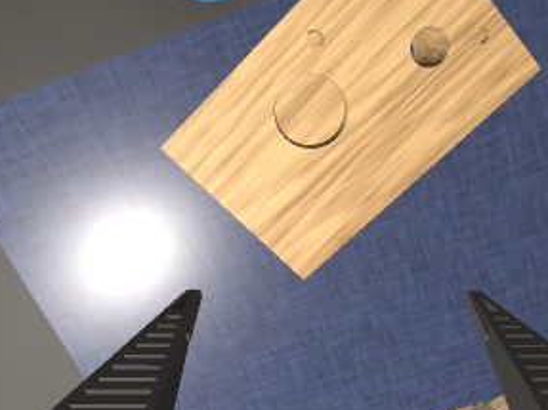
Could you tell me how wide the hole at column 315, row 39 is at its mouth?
Approximately 0.9 cm

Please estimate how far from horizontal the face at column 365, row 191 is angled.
Approximately 0°

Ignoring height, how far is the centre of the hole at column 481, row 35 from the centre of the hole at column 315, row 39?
Approximately 8.1 cm

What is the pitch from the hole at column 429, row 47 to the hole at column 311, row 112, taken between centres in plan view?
Approximately 6.5 cm

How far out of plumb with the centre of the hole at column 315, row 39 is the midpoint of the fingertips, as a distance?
Approximately 9.8 cm

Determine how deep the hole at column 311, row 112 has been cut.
Approximately 1.3 cm

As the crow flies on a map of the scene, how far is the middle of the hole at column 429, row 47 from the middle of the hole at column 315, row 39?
Approximately 5.6 cm

